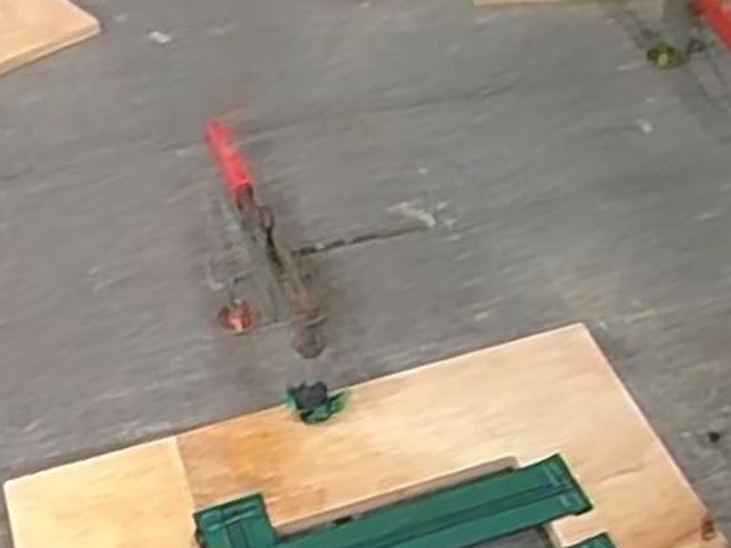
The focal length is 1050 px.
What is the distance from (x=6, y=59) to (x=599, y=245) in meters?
0.666

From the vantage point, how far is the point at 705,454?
735 mm

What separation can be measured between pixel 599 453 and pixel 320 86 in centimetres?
59.5

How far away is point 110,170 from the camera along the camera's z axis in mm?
976

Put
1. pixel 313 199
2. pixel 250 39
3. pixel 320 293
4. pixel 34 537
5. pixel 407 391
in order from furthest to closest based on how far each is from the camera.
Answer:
pixel 250 39, pixel 313 199, pixel 320 293, pixel 407 391, pixel 34 537

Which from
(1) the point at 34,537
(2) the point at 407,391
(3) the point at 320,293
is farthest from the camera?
(3) the point at 320,293

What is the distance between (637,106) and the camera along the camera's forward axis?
105.9 centimetres

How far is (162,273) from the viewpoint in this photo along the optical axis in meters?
0.885

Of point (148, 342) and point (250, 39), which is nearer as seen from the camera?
point (148, 342)

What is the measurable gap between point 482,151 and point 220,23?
0.394 m

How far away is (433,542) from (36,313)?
392 millimetres

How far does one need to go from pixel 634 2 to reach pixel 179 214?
1.890 feet

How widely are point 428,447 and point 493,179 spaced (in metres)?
0.324

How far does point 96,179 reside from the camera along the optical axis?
0.969 metres

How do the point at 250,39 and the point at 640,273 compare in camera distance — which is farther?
the point at 250,39

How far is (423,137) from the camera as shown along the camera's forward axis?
1002mm

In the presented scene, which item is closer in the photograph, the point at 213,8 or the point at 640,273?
the point at 640,273

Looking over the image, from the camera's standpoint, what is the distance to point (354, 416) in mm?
750

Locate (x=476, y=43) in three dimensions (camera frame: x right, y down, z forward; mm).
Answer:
(120, -251, 1180)

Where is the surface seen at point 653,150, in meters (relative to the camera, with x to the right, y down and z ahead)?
(0.270, -0.115, 1.012)

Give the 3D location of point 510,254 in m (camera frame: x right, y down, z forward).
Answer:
(0.123, -0.015, 0.909)

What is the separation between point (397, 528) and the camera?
2.238 feet

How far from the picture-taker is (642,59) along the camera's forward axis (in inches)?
44.34
